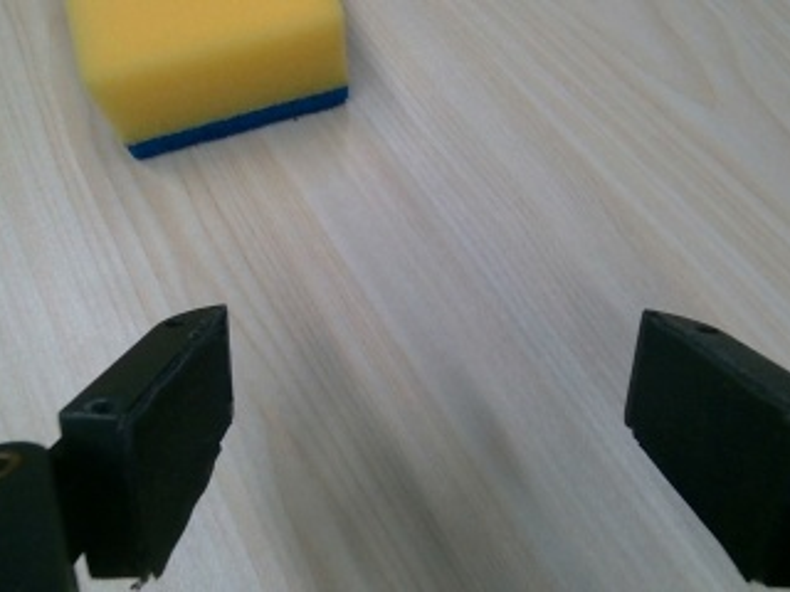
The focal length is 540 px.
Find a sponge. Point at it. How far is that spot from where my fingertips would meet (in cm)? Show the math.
Where the fingertips would meet: pixel (419, 326), depth ≈ 11.2 cm
Sponge: pixel (208, 62), depth ≈ 13.8 cm
Forward = object depth - fingertip depth = 13.8 - 11.2 = 2.6 cm
Right of the fingertips ≈ -5.2 cm
Down from the fingertips ≈ -6.7 cm
Distance = √(forward² + right² + down²) = √(2.6² + (-5.2)² + (-6.7)²) = 8.9 cm
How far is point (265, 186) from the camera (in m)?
0.161
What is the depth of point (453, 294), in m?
0.150
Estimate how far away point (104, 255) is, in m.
0.153
